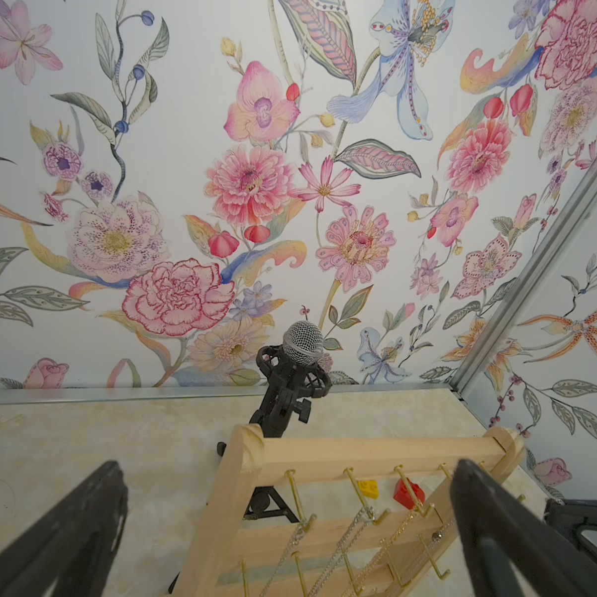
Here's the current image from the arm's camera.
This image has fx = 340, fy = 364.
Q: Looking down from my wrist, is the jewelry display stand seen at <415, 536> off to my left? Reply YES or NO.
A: NO
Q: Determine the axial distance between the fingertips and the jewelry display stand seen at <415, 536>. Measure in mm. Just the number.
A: 103
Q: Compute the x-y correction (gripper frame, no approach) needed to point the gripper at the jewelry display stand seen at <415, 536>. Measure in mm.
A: 107 to the right, 215 down
